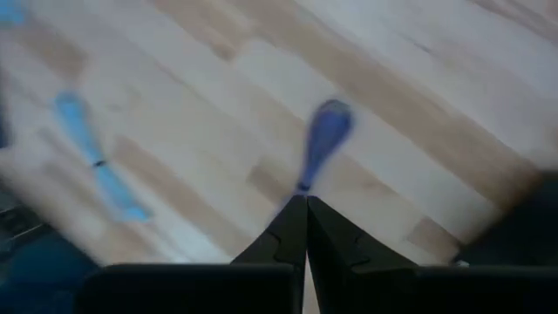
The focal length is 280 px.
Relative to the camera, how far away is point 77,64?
0.321 meters

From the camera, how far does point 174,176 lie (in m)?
0.321

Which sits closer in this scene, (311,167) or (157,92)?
(311,167)

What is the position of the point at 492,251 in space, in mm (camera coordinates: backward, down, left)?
(-240, 80, -182)

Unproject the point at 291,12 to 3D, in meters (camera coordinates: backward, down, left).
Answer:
(-0.252, -0.130, -0.011)

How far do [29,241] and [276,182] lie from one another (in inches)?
12.86

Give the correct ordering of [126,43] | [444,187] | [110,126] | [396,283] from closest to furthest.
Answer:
[396,283], [444,187], [126,43], [110,126]

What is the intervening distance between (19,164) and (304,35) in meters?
0.408

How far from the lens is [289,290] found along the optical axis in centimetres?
3.6

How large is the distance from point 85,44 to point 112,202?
7.33 inches

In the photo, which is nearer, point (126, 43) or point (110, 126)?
point (126, 43)

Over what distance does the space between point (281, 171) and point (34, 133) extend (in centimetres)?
32.5

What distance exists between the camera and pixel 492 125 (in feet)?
0.763

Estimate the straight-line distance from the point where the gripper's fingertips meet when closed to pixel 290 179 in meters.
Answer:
0.178

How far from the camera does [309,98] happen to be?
265 mm

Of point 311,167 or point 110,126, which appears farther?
point 110,126

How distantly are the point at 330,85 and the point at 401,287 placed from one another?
0.236 m

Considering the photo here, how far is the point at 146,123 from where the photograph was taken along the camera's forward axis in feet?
1.033

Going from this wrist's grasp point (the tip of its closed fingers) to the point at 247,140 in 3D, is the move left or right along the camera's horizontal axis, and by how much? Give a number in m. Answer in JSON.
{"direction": "left", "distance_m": 0.043}

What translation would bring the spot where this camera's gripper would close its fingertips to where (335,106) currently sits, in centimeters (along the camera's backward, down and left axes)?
(-15.1, -6.5, -4.1)

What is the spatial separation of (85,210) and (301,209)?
0.382m

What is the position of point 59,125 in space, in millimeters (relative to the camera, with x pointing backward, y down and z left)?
(-346, -41, 270)

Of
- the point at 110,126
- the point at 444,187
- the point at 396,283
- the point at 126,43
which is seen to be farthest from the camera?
the point at 110,126

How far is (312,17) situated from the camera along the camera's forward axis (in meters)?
0.249

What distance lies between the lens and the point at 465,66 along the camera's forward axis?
0.228m

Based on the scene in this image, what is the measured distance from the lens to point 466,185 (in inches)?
9.75

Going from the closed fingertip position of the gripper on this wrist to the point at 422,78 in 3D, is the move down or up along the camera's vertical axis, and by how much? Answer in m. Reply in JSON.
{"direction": "up", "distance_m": 0.086}
